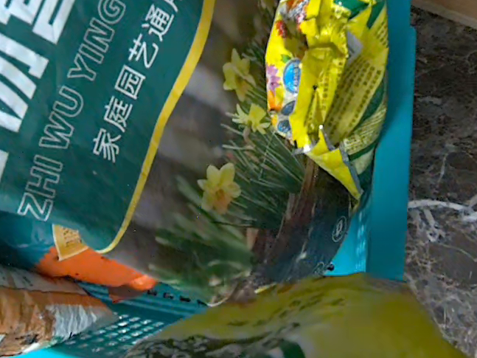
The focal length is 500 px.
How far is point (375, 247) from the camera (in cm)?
23.8
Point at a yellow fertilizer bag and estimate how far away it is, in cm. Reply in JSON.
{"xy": [326, 52], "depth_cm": 21.3}
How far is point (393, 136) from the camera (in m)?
0.250
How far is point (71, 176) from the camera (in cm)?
18.6
